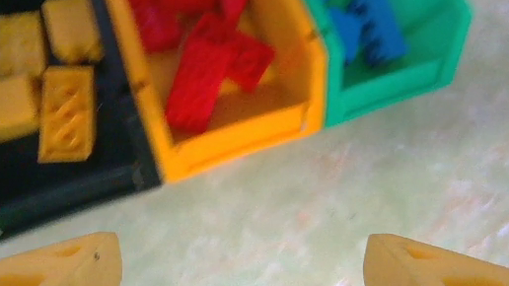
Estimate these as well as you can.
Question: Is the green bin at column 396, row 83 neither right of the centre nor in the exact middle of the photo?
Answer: No

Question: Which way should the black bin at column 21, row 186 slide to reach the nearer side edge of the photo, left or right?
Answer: Left

